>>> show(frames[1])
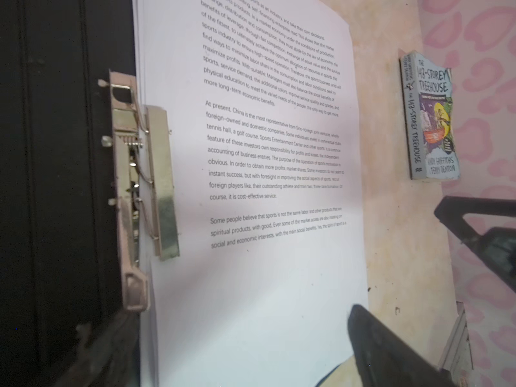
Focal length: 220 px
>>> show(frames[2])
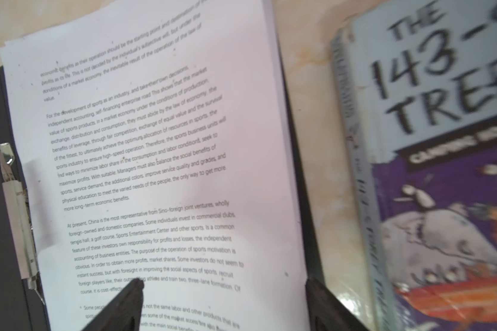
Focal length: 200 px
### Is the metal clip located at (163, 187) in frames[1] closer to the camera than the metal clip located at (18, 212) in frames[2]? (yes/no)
yes

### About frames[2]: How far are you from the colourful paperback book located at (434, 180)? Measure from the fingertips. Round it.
11 cm

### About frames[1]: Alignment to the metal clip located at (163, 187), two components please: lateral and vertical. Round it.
4 cm to the left; 4 cm up

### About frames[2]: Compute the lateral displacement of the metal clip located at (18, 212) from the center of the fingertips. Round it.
15 cm to the left

